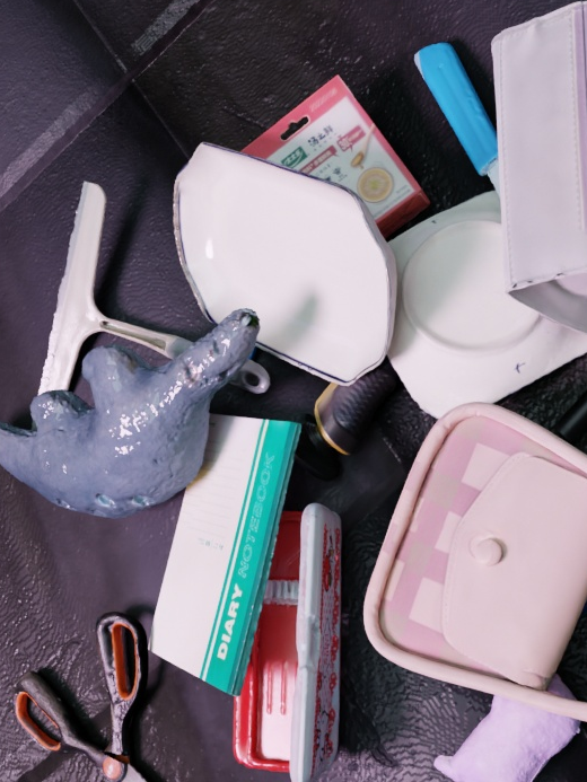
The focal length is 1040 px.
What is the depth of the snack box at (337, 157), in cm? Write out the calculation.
Endpoints: (291, 109), (390, 236)
Real size ≈ 13.5 cm
Size in pixels = √((390 - 291)² + (236 - 109)²) = 161 px
Distance = focal length × real size / size in pixels = 1040 × 13.5 / 161 = 87.2 cm
